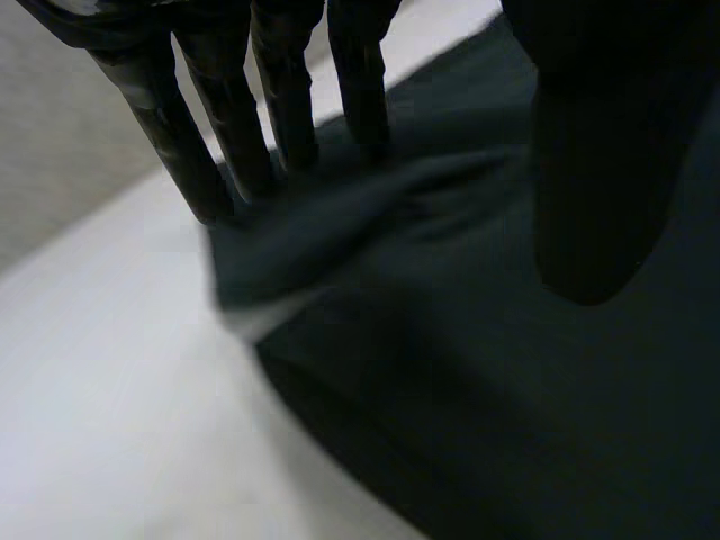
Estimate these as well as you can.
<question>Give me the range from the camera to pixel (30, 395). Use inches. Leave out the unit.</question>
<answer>13.6</answer>
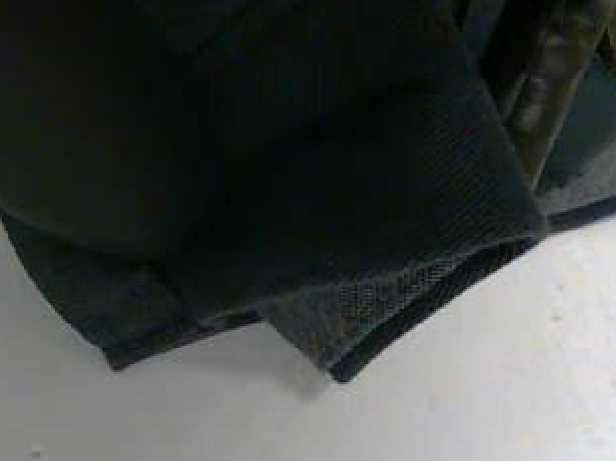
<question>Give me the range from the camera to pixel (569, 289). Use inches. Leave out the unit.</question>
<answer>6.7</answer>
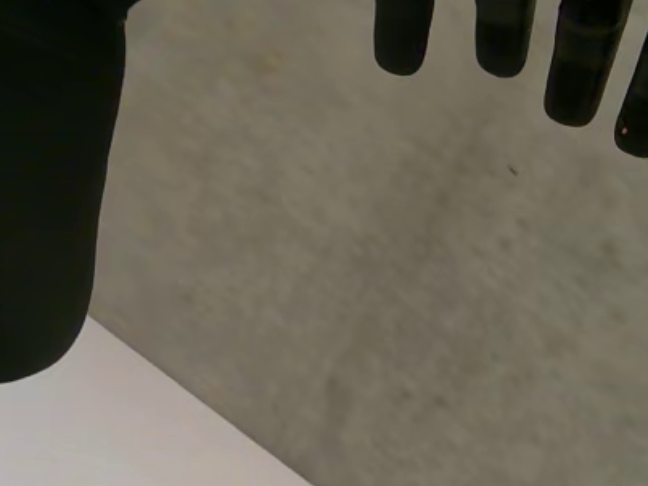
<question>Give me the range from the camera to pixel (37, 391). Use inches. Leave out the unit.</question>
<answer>25.4</answer>
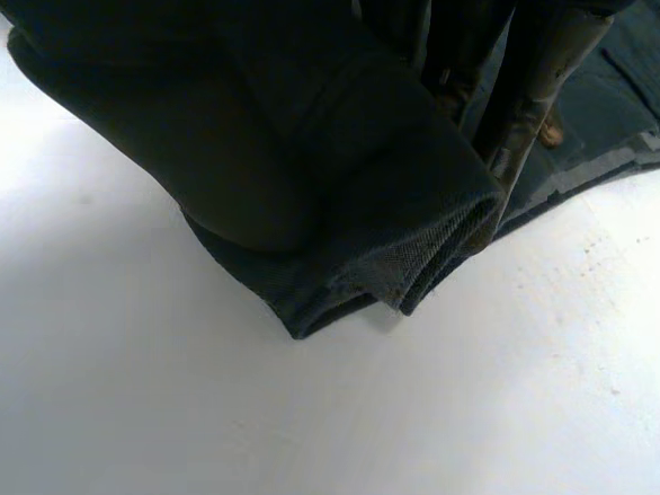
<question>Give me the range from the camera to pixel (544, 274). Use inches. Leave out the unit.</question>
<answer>6.5</answer>
